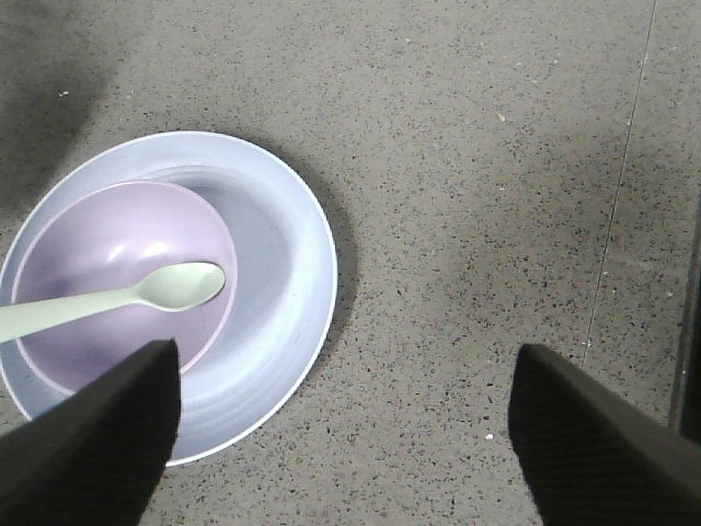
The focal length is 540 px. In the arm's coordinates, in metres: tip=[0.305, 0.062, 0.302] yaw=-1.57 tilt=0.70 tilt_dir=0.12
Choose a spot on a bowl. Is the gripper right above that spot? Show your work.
Bowl: pixel (129, 229)
Spot straight below the gripper: (378, 410)
Error right in the image: about -0.175 m
Error up in the image: about 0.121 m
Image right, in the arm's axes = (cos(yaw), sin(yaw)) = (cos(-1.57), sin(-1.57)) = (0.001, -1.000)
Image up, in the arm's axes = (-sin(yaw), cos(yaw)) = (1.000, 0.001)
Move = error right * image right + error up * image up = -0.175 * (0.001, -1.000) + 0.121 * (1.000, 0.001) = (0.121, 0.175) m
Target = tip + move = (0.305, 0.062) + (0.121, 0.175) = (0.426, 0.237) m
Length of the move = sqrt(0.121^2 + 0.175^2) = 0.213 m
Lined up (within 0.02 m)? 0.213 >= 0.02, so no
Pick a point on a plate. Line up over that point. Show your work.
Plate: pixel (266, 347)
Spot straight below the gripper: (378, 410)
Error right in the image: about -0.073 m
Error up in the image: about 0.038 m
Image right, in the arm's axes = (cos(yaw), sin(yaw)) = (cos(-1.57), sin(-1.57)) = (0.001, -1.000)
Image up, in the arm's axes = (-sin(yaw), cos(yaw)) = (1.000, 0.001)
Move = error right * image right + error up * image up = -0.073 * (0.001, -1.000) + 0.038 * (1.000, 0.001) = (0.038, 0.073) m
Target = tip + move = (0.305, 0.062) + (0.038, 0.073) = (0.343, 0.135) m
Length of the move = sqrt(0.038^2 + 0.073^2) = 0.082 m
Already lined up (within 0.02 m)? 0.082 >= 0.02, so no
